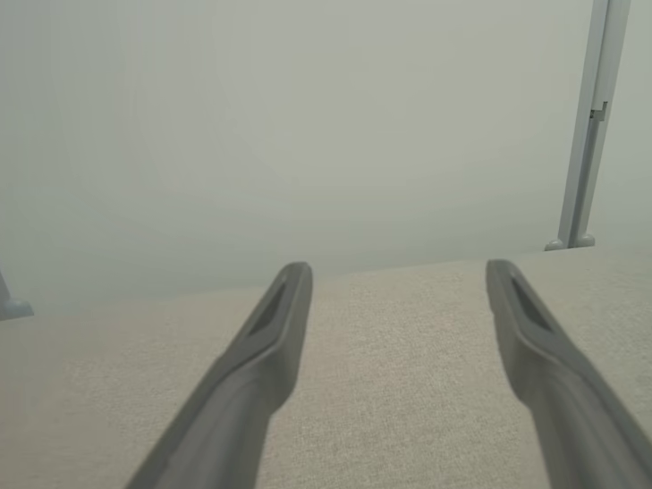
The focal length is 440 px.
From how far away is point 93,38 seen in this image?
61.4 centimetres

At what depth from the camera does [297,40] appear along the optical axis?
0.627m

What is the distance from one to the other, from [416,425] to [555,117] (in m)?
0.634

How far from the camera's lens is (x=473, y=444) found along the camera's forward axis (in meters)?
0.246

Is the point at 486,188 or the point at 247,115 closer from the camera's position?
the point at 247,115

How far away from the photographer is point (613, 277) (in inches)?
16.04

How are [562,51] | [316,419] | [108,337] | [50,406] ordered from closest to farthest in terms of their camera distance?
[316,419] < [50,406] < [108,337] < [562,51]

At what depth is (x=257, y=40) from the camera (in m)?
0.624

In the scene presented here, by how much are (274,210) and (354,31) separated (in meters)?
0.295

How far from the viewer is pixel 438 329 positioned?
0.352 m

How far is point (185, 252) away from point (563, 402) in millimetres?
729

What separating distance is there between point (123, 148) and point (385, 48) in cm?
40.0

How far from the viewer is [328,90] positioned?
65.6 cm

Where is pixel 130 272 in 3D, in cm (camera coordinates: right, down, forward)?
(-30.4, 4.4, 75.3)

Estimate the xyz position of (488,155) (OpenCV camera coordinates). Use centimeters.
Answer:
(27.4, -15.1, 71.2)

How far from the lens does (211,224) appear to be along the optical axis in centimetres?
72.9

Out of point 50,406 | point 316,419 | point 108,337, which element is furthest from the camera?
point 108,337

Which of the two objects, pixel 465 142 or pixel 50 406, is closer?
pixel 50 406

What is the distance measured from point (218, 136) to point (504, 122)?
450 millimetres

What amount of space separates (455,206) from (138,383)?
56.7 centimetres

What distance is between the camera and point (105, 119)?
2.149 feet

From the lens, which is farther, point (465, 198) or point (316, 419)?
point (465, 198)

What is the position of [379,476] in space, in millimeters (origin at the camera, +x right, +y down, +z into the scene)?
(29, 127, 237)
